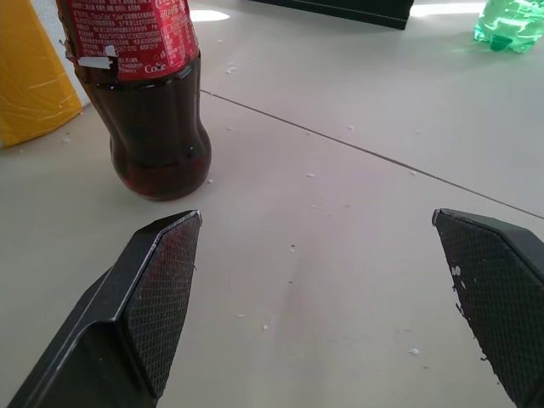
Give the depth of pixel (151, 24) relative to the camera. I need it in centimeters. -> 13.1 cm.
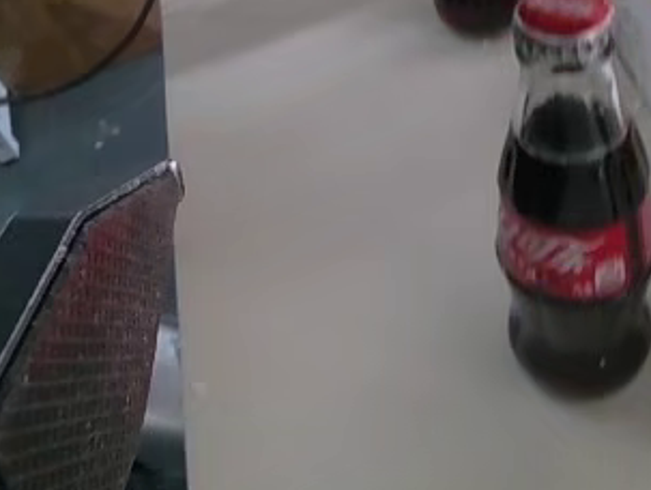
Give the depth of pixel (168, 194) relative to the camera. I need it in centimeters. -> 10.0 cm.
